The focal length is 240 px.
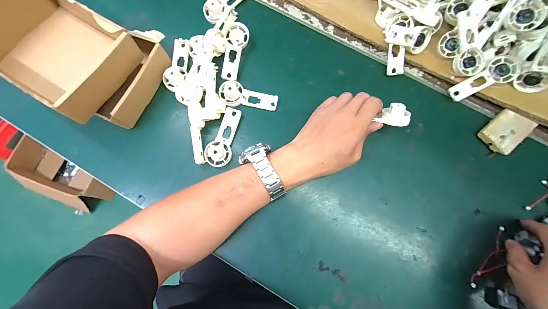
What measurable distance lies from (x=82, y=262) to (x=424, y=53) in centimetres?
53.7

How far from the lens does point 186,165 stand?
0.373 m

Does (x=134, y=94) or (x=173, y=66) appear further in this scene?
(x=173, y=66)

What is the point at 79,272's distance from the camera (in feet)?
0.750

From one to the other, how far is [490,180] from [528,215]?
7.9cm

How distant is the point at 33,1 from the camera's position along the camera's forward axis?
0.334 meters

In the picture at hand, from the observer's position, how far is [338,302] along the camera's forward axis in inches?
13.06

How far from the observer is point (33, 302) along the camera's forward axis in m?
0.198

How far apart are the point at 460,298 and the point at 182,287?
0.477 meters

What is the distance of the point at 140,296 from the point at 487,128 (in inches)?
20.17

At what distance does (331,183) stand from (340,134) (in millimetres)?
87

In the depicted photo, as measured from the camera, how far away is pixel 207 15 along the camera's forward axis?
41.9 cm

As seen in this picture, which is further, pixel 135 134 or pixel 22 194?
pixel 22 194

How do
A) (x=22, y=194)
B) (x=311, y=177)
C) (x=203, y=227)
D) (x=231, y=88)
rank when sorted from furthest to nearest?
(x=22, y=194)
(x=231, y=88)
(x=311, y=177)
(x=203, y=227)

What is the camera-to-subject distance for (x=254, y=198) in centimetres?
31.6

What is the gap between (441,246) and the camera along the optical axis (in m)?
0.347

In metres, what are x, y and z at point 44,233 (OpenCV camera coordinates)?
(-1.041, 0.356, 1.081)

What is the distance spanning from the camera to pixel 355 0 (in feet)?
1.378

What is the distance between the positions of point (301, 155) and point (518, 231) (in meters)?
0.329

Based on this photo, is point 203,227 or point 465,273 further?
point 465,273

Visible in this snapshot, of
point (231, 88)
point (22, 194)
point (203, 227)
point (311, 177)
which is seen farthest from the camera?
point (22, 194)

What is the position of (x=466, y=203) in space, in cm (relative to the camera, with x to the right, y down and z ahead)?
(29.3, 7.5, 36.2)

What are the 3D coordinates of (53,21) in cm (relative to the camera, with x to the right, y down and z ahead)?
(-33.2, -20.0, 35.9)
